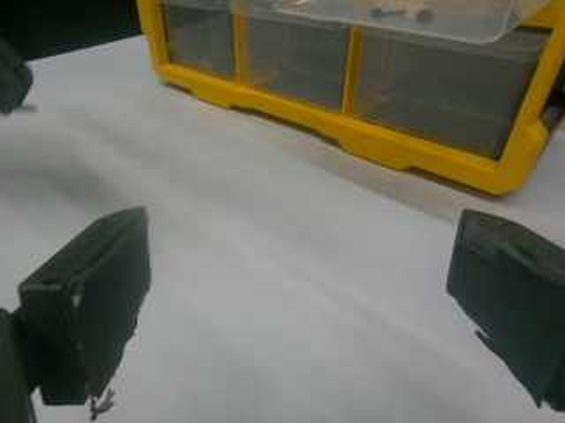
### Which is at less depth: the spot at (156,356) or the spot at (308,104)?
Of the spot at (156,356) and the spot at (308,104), the lower depth value goes to the spot at (156,356).

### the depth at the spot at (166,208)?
The camera sees the spot at (166,208) at a depth of 10.1 inches.

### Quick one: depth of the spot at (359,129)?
The spot at (359,129) appears at a camera distance of 12.0 inches.

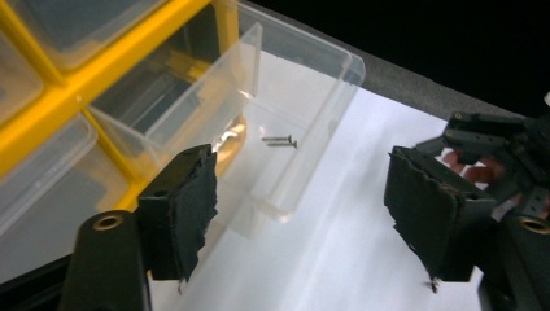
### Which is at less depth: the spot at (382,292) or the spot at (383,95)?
Of the spot at (382,292) and the spot at (383,95), the lower depth value goes to the spot at (382,292).

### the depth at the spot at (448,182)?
The camera sees the spot at (448,182) at a depth of 3.1 inches.

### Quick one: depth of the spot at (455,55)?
The spot at (455,55) appears at a camera distance of 45.4 inches.

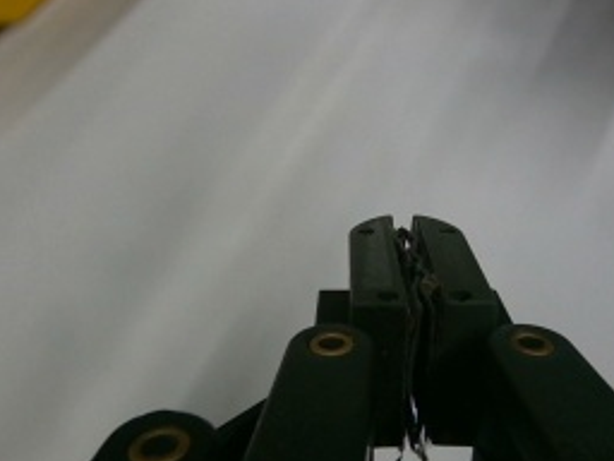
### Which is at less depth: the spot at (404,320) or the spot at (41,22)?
Of the spot at (404,320) and the spot at (41,22), the lower depth value goes to the spot at (404,320).

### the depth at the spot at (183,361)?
The camera sees the spot at (183,361) at a depth of 7.3 inches.

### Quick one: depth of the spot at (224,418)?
The spot at (224,418) appears at a camera distance of 7.0 inches.

